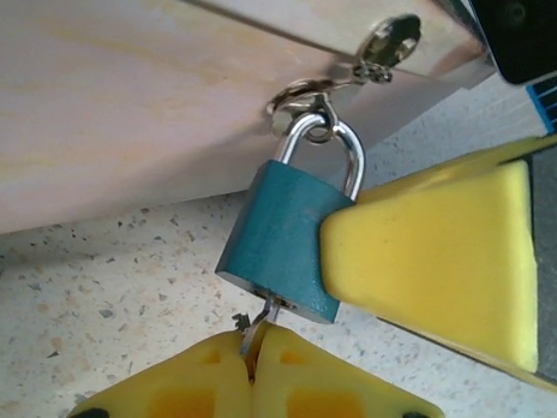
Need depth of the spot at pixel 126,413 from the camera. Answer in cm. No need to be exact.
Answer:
~6 cm
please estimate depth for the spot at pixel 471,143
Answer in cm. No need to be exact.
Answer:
~40 cm
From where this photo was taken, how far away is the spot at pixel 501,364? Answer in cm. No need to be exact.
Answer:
~8 cm
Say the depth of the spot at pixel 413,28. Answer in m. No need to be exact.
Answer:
~0.09 m
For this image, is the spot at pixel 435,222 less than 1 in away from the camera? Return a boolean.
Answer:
False
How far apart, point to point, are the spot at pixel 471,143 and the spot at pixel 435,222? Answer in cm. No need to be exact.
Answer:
~34 cm
